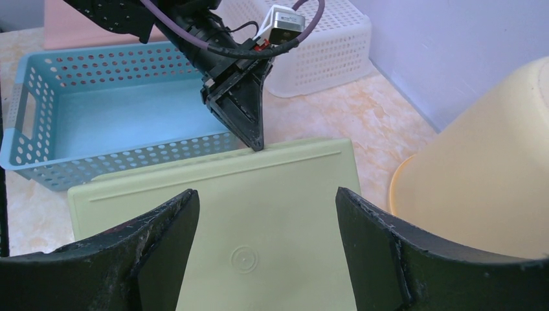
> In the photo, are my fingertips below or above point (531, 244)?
above
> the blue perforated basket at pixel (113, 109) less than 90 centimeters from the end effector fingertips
yes
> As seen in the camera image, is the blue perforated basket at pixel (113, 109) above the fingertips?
yes
